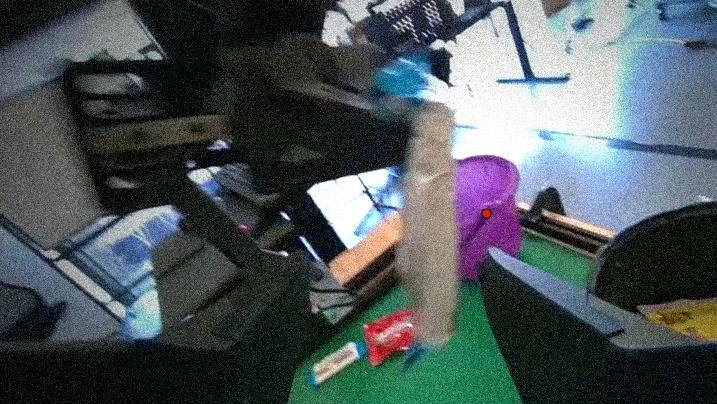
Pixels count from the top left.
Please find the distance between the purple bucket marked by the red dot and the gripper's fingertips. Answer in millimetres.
345
